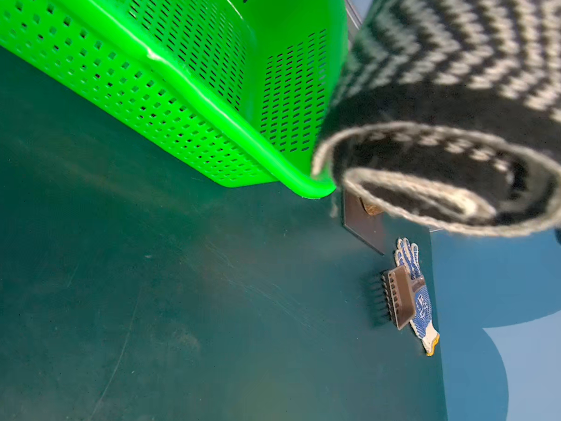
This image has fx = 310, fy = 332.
Camera distance of point (313, 397)? Round it.
32 cm
I want to know how far point (104, 12) is from point (286, 277). Round it.
26 cm
What's the distance to point (400, 380) from the camera position? Round it.
51 cm
I'd like the distance from the camera to point (104, 12). Round it.
13 cm
Is point (142, 403) nearer to the point the photo was taken from than point (519, 78)? Answer yes or no.
no
